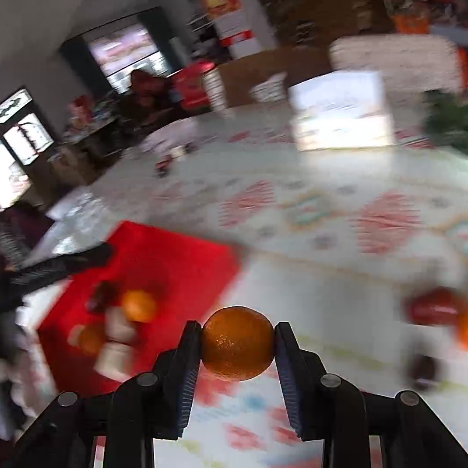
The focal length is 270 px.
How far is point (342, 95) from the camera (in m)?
0.317
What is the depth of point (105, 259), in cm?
24.4
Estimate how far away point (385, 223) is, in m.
0.241
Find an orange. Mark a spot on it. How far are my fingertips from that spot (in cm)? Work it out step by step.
Where the fingertips would meet: at (237, 332), depth: about 12.9 cm
Orange: at (237, 335), depth: about 11.0 cm
Ahead = object depth - fingertip depth = 11.0 - 12.9 = -1.9 cm
Right of the fingertips: about 0.0 cm
Down from the fingertips: about -0.4 cm
Straight-line distance = sqrt(ahead^2 + right^2 + down^2) = sqrt((-1.9)^2 + 0.0^2 + (-0.4)^2) = 1.9 cm
